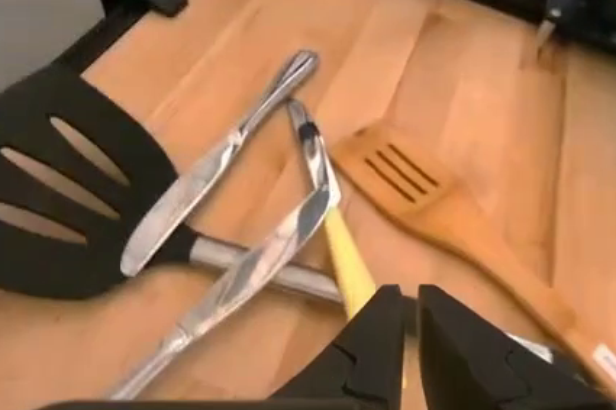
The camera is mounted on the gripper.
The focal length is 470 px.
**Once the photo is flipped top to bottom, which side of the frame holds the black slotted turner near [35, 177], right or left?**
Left

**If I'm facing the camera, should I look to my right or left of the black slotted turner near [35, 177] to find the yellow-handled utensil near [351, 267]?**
Left

